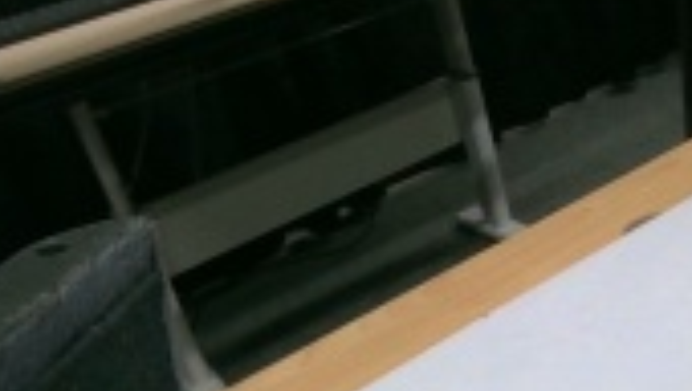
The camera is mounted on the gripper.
Depth of the surface at (238, 160) from the viewer? No need to be exact. Depth: 2.1 m.
What is the depth value of the surface at (217, 262)? No need to be exact. About 2.3 m from the camera.
which is deeper the surface at (120, 46) or the surface at (612, 63) The farther one is the surface at (612, 63).
What's the depth of the surface at (445, 226) in this frame? No need to be exact. That's 2.3 m.
What's the 3D distance the surface at (441, 189) to the surface at (120, 46)? No need to be exact. That's roughly 1.4 m.
